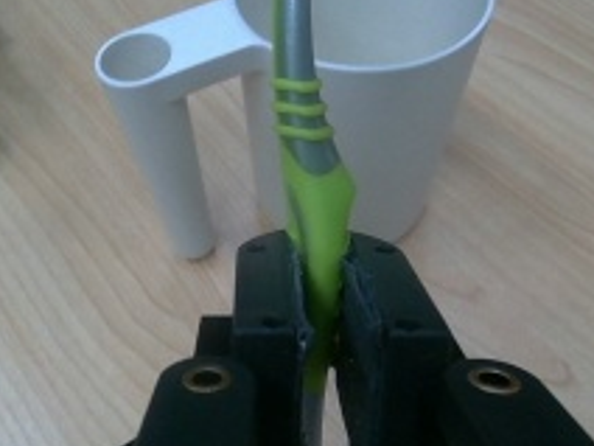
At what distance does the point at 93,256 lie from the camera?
244 mm

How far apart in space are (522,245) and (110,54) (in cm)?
16.9

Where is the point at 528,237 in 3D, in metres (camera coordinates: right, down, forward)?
(0.091, 0.006, 0.247)

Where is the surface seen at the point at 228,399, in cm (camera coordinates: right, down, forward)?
(-0.8, 2.0, 6.6)

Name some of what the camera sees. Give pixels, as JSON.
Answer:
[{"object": "single green-and-grey toothbrush", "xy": [306, 186]}]

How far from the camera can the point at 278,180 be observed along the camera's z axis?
215 mm

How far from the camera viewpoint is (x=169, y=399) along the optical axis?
0.07 metres

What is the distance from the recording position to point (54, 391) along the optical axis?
0.21 m

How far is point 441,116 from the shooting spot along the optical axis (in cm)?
18.7

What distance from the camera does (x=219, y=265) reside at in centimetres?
24.1

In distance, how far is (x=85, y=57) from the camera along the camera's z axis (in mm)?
318

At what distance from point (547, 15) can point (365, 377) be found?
0.969 feet

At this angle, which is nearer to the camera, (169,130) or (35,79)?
(169,130)

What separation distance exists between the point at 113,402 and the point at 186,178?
0.276ft

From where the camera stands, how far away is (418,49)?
22.5 centimetres

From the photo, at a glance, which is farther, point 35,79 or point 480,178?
point 35,79

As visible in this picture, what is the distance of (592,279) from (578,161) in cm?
5.8

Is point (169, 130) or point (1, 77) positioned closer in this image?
point (169, 130)
